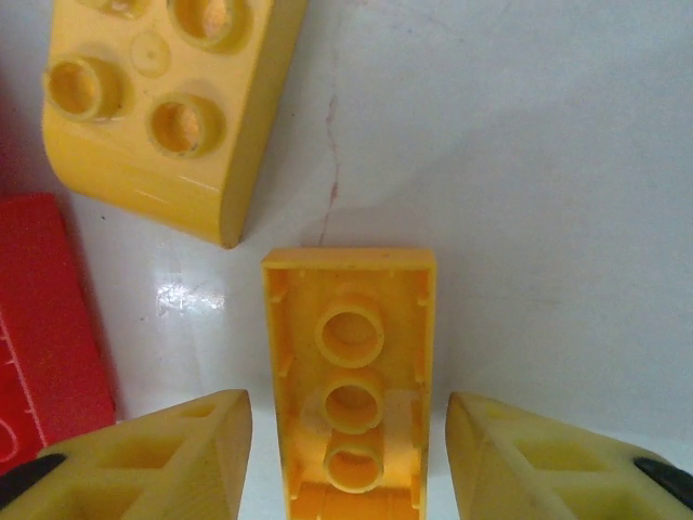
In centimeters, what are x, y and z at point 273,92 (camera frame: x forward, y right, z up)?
(7.5, -1.3, 3.0)

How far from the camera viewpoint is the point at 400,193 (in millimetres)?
84

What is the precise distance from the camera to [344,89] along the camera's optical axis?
0.079 meters

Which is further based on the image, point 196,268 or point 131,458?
point 196,268

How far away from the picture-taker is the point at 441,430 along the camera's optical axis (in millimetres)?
100

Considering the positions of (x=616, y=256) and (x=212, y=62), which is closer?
(x=212, y=62)

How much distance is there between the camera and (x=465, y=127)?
0.078 m

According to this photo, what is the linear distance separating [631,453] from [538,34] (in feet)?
0.230

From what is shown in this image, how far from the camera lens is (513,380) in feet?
0.307

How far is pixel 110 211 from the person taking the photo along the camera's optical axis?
0.300 feet

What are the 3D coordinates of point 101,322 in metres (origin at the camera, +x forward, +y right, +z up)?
(0.101, -0.058, -0.015)

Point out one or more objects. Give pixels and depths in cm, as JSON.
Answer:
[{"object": "upturned yellow brick", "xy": [349, 369], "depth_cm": 8.6}, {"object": "red brick", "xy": [43, 314], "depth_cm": 8.4}, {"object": "curved yellow brick", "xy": [164, 98], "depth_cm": 6.1}]

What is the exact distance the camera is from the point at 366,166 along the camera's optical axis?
0.083 m

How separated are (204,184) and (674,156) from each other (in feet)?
0.271

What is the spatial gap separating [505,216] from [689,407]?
0.060 m

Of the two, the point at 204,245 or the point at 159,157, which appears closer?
the point at 159,157

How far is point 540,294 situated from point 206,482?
0.071m

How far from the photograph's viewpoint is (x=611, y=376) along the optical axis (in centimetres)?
9.1
